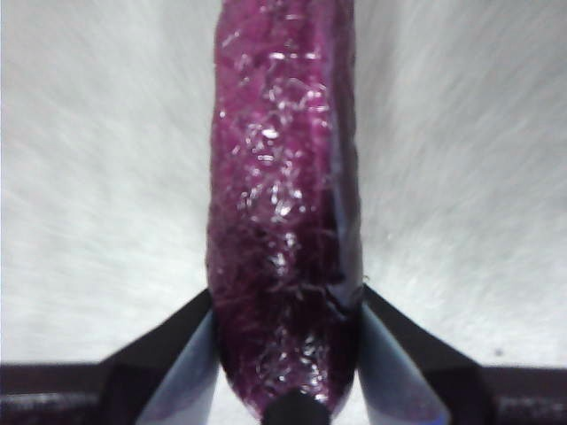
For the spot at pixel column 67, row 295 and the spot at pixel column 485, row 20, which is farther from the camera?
spot at pixel column 67, row 295
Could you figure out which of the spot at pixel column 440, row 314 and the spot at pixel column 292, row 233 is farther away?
spot at pixel column 440, row 314
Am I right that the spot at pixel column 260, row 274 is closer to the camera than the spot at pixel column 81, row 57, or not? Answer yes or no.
yes
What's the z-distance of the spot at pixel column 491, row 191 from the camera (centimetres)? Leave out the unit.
15.7
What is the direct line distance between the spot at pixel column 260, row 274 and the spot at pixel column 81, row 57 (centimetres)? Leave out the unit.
12.3
